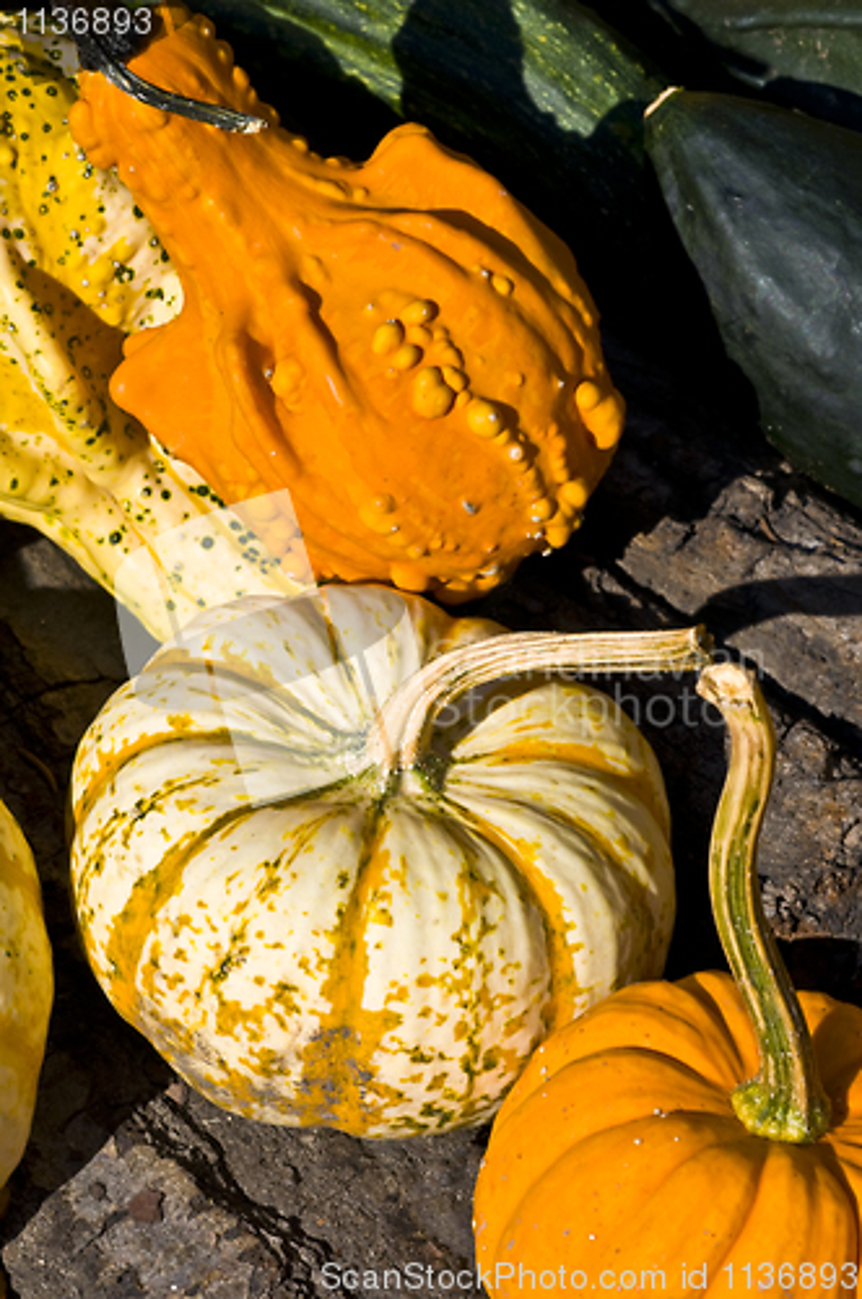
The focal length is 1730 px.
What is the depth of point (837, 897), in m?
0.343
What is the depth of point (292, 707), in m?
0.316
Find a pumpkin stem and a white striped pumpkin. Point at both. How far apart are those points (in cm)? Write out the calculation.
Pumpkin stem: at (746, 923), depth ≈ 27.3 cm
White striped pumpkin: at (359, 863), depth ≈ 29.0 cm
Offset in the image plane ≈ 6.2 cm
Depth offset = 29.0 - 27.3 = 1.7 cm
Total distance = sqrt(offset in the image plane^2 + depth offset^2) = sqrt(6.2^2 + 1.7^2) = 6.4 cm
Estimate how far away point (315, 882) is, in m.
0.286
